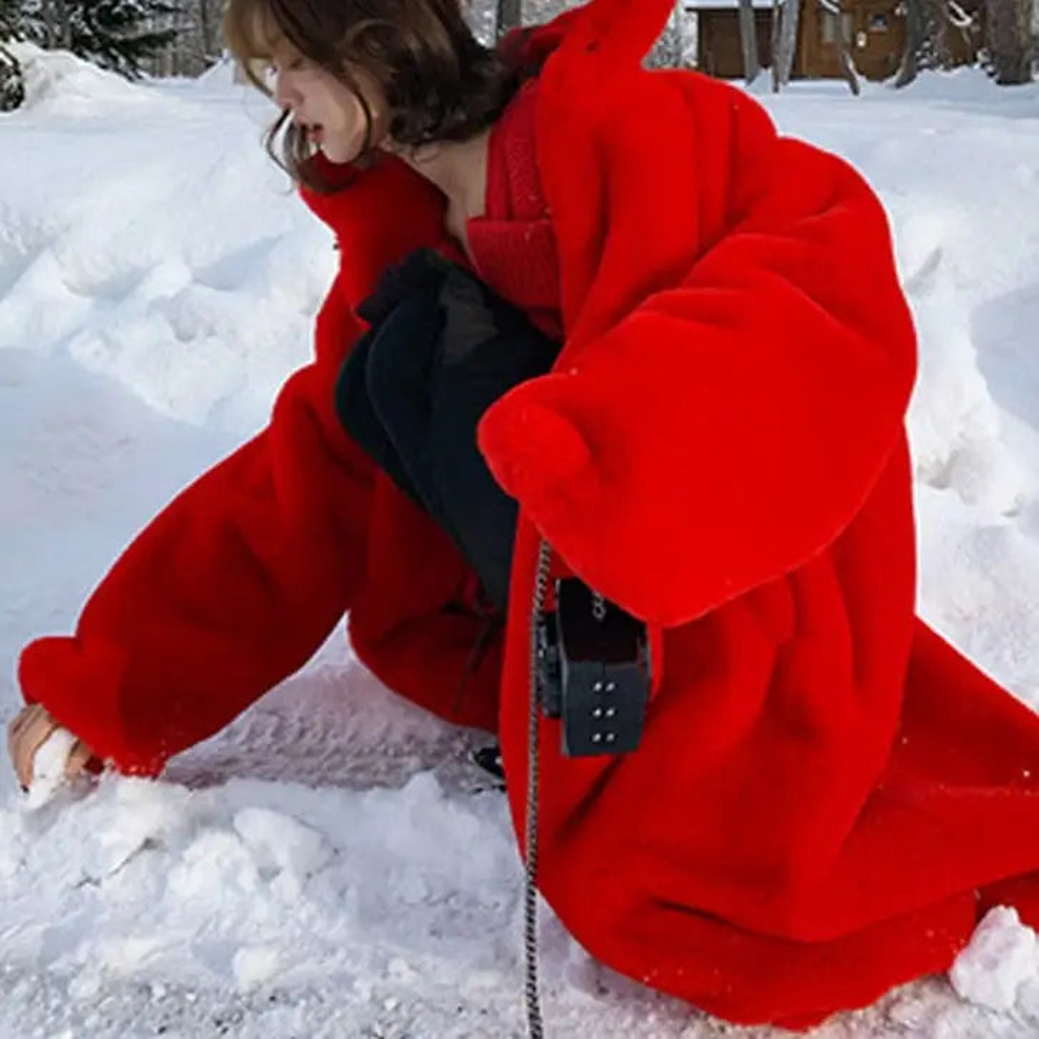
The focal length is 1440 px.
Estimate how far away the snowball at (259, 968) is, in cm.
139.0
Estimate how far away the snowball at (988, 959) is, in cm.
131.1
